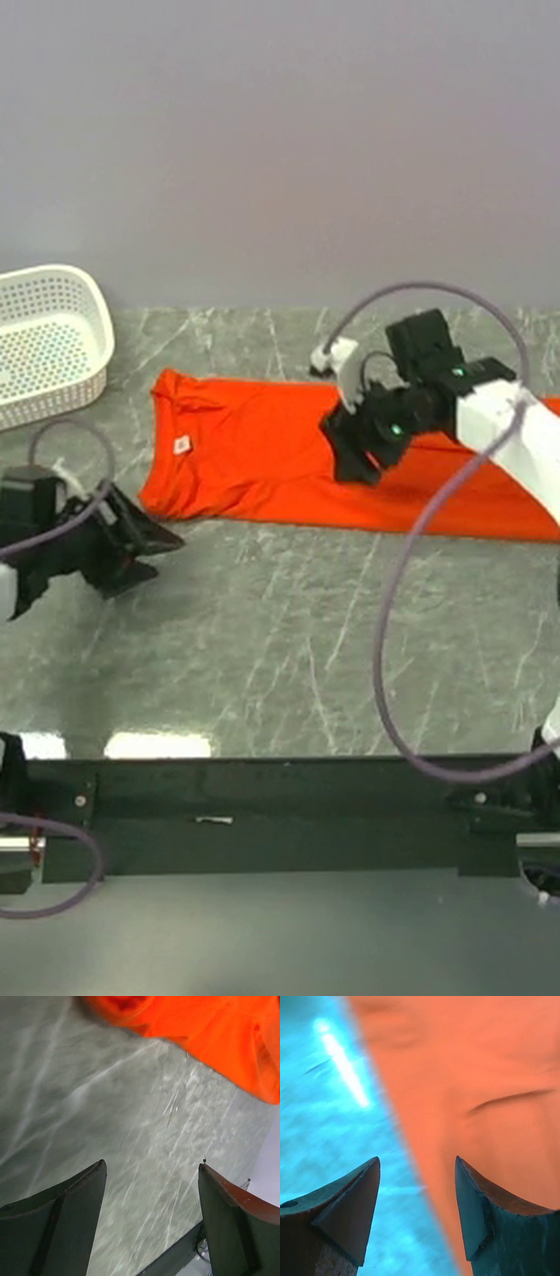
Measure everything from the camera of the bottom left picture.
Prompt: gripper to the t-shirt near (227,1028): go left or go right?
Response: right

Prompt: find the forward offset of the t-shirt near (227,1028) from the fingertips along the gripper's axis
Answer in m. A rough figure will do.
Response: Close to 0.18 metres.

